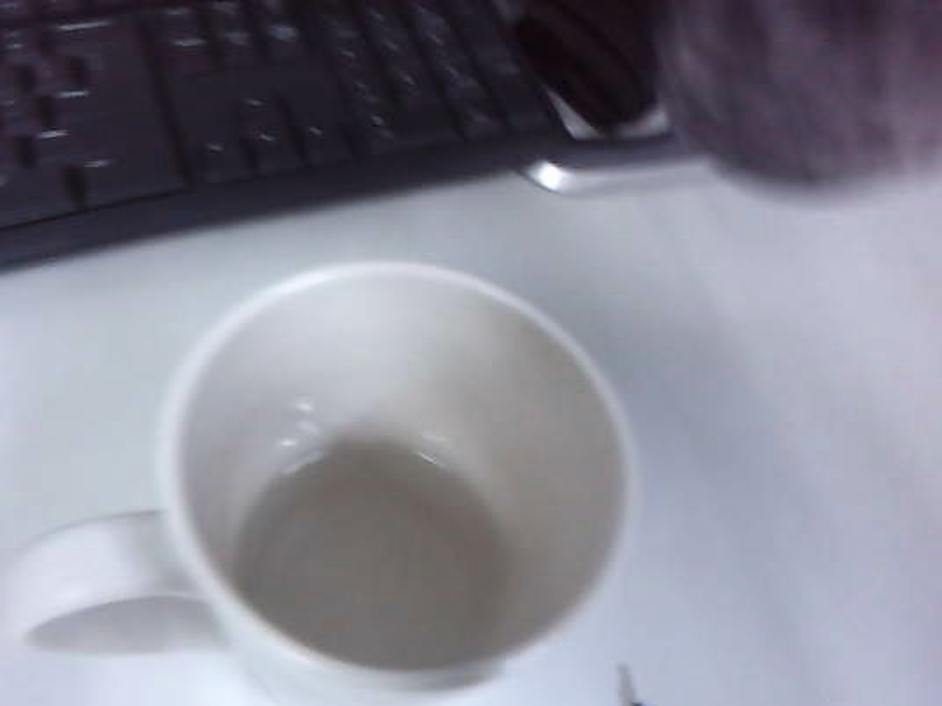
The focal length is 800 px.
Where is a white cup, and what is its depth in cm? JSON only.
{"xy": [392, 455], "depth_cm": 21.5}
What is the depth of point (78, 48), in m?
0.308
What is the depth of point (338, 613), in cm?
23.1
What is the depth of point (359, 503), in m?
0.229
